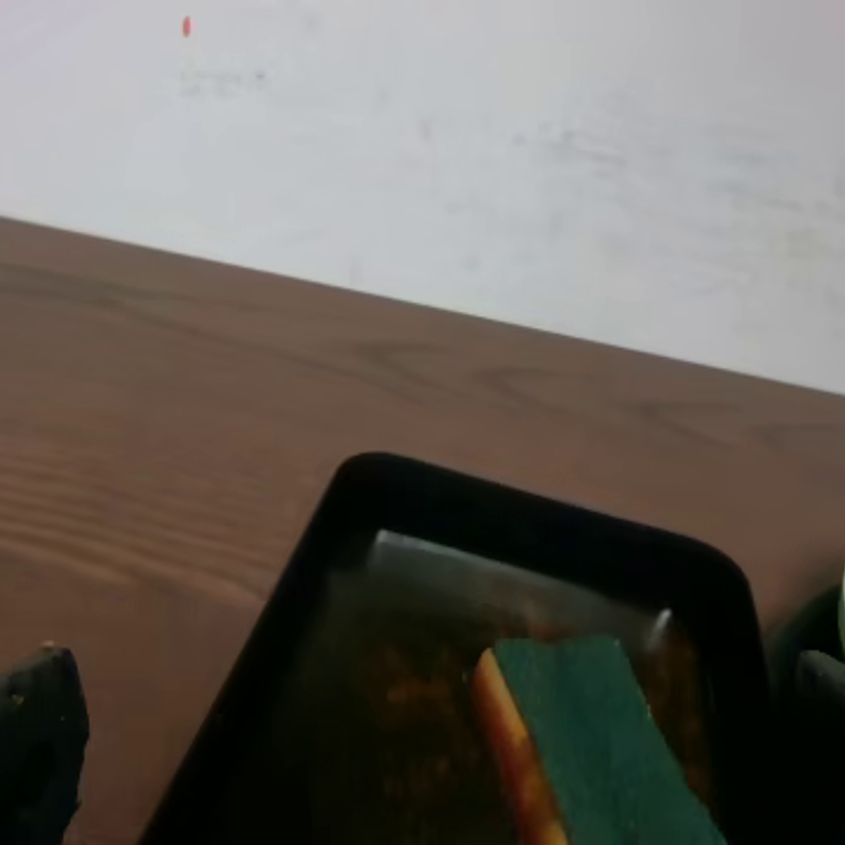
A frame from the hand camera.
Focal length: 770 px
the rectangular black tray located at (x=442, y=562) distance along gripper axis (centimetres): 22.2
the rectangular black tray sideways correction (centimetres; use signs: + is right): 0.5
